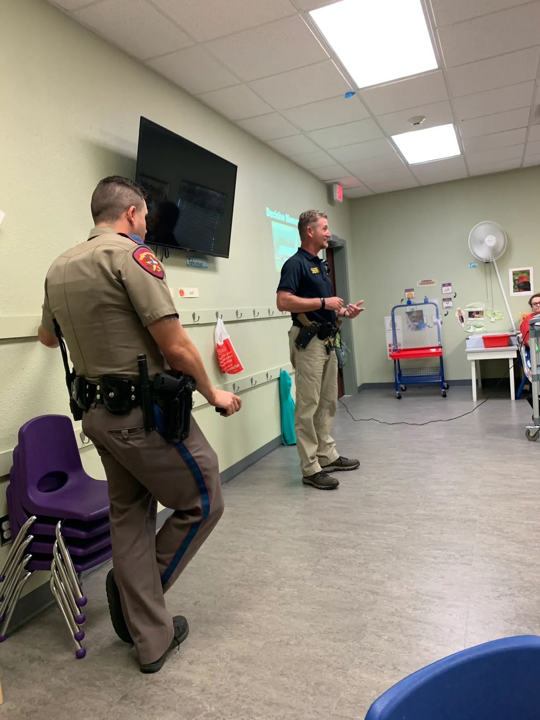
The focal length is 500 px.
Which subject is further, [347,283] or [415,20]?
[347,283]

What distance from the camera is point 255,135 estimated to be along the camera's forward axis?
4.26 meters

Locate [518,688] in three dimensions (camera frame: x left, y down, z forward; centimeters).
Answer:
(-30, 39, 60)

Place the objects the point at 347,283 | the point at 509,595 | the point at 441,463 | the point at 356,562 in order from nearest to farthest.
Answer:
the point at 509,595, the point at 356,562, the point at 441,463, the point at 347,283

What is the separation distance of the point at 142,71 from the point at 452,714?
3.31 meters

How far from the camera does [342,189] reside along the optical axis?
639cm

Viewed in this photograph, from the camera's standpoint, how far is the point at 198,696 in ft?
5.04

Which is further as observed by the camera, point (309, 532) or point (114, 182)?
point (309, 532)

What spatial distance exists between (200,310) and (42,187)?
4.39ft

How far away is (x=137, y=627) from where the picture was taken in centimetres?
162

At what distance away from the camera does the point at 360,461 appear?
3832 mm

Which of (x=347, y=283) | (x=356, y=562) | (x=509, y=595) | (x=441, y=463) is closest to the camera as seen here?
(x=509, y=595)

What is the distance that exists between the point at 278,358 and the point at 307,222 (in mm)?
1503

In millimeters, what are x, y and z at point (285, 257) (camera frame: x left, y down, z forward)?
(-150, -982, 4812)

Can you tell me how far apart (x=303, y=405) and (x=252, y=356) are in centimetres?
89

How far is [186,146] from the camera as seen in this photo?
9.93 ft

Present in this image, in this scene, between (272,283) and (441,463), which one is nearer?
(441,463)

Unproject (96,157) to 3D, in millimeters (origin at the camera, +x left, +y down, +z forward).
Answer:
(882, -1030, 2564)

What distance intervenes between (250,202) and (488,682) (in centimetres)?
393

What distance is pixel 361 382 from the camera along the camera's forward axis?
7289mm

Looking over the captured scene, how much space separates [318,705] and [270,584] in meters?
0.72

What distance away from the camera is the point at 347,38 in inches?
113

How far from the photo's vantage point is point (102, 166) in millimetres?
2604
